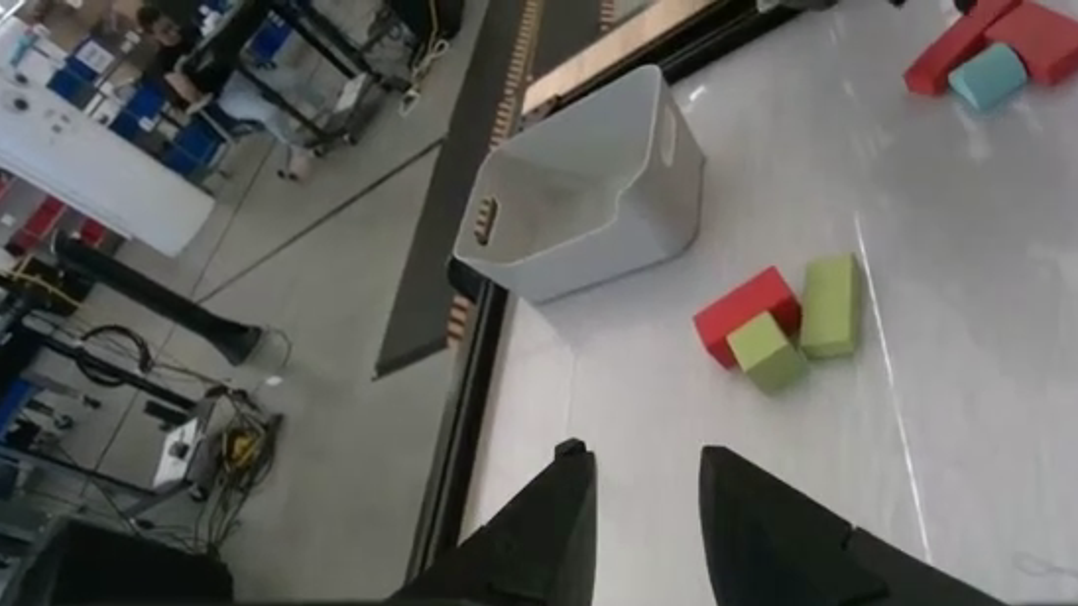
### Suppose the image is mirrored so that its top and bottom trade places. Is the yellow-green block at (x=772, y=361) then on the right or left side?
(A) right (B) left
A

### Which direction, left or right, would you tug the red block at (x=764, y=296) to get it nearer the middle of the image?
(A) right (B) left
B

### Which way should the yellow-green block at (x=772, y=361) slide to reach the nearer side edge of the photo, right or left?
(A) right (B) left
A

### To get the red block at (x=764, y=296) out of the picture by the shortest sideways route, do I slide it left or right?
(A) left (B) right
B

